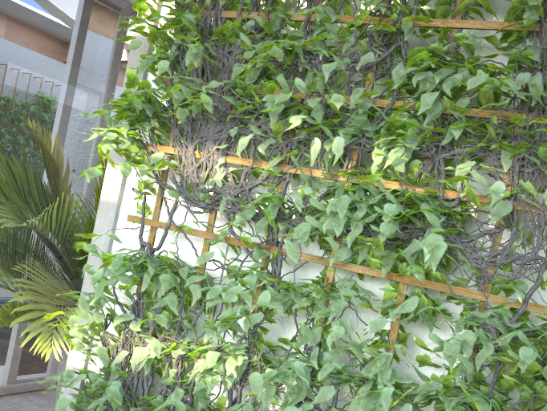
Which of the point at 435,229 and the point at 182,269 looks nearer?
the point at 435,229

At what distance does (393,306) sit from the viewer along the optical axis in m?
1.73

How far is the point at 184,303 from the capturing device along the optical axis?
2.09 metres

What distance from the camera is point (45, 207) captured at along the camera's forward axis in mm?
2583

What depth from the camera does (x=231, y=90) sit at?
2064 mm

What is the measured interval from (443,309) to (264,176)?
0.60 meters

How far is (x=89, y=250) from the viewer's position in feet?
7.24

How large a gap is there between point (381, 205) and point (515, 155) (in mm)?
337

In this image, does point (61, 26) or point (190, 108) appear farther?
point (61, 26)

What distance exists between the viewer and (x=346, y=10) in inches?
80.6

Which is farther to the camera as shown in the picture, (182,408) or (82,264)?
(82,264)

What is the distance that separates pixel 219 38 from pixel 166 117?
0.97ft

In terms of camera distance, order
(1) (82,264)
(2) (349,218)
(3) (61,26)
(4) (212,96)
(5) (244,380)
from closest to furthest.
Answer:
1. (2) (349,218)
2. (5) (244,380)
3. (4) (212,96)
4. (1) (82,264)
5. (3) (61,26)

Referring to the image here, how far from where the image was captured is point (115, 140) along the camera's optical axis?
2214mm

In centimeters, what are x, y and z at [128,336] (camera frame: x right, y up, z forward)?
(-44, -40, 213)

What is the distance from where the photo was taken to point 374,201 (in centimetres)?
175

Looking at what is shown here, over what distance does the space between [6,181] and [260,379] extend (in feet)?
4.72

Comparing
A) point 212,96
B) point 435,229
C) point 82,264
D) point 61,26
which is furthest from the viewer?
point 61,26

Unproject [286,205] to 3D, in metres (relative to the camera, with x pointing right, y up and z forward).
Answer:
(0.04, 0.00, 1.94)

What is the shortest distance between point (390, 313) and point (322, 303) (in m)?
0.18

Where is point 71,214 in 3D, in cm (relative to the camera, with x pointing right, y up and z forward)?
(-71, -3, 252)

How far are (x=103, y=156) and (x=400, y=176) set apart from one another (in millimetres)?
949

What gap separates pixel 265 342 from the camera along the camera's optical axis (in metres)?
2.03
